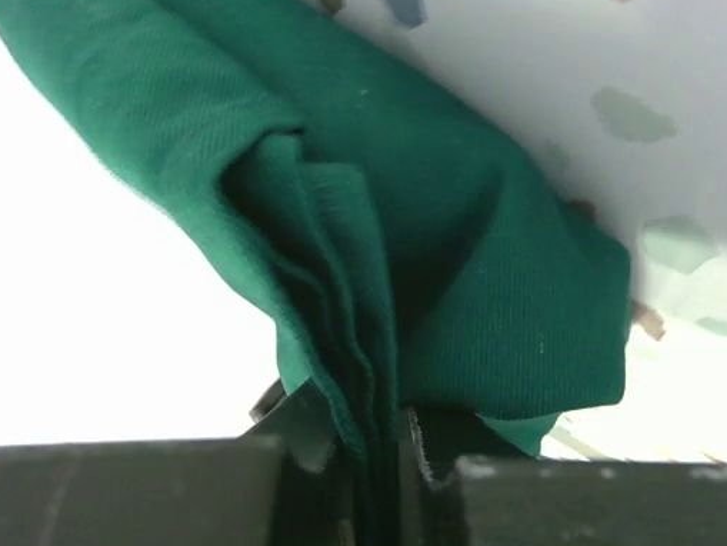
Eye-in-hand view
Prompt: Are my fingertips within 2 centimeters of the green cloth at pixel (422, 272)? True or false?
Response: False

